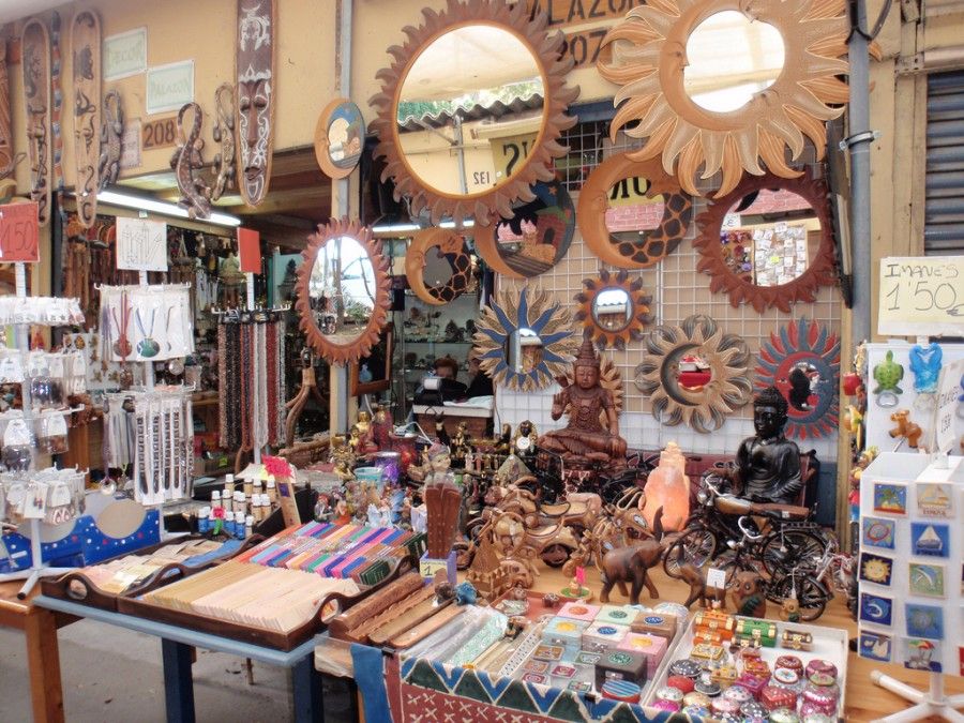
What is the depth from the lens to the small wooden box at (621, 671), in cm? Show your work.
Edge pixels: (594, 669), (648, 669)
Actual size across the view ≈ 13.2 cm
Size in pixels = 648 − 594 = 54 px
Focal length ≈ 720 px
Depth = focal length × actual size ÷ size in pixels = 720 × 13.2 ÷ 54 = 176.0 cm
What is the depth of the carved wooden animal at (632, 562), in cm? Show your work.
Edge pixels: (660, 507), (654, 598)
Actual size across the view ≈ 29.8 cm
Size in pixels = √((660 − 654)² + (598 − 507)²) = 91 px
Depth = focal length × actual size ÷ size in pixels = 720 × 29.8 ÷ 91 = 235.8 cm
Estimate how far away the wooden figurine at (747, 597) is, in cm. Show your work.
Edge pixels: (749, 570), (749, 617)
Actual size across the view ≈ 14.0 cm
Size in pixels = 617 − 570 = 47 px
Depth = focal length × actual size ÷ size in pixels = 720 × 14.0 ÷ 47 = 214.5 cm
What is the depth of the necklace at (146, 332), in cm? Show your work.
Edge pixels: (150, 310), (152, 359)
Actual size across the view ≈ 24.9 cm
Size in pixels = √((152 − 150)² + (359 − 310)²) = 49 px
Depth = focal length × actual size ÷ size in pixels = 720 × 24.9 ÷ 49 = 365.9 cm
